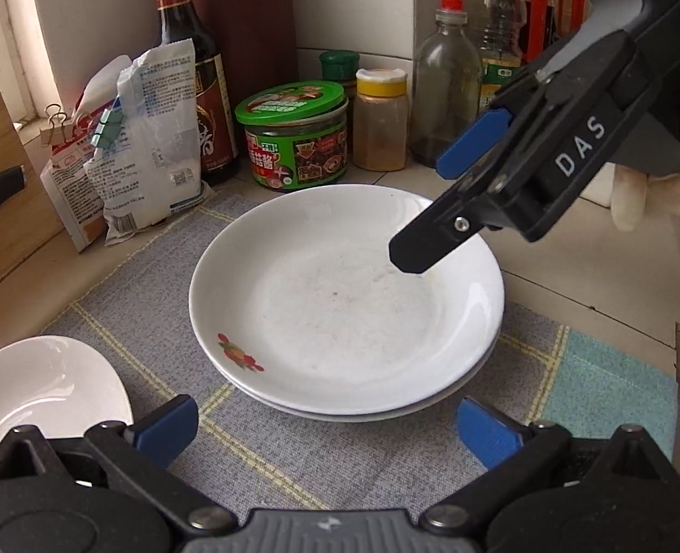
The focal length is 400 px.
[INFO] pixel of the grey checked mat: (160, 286)
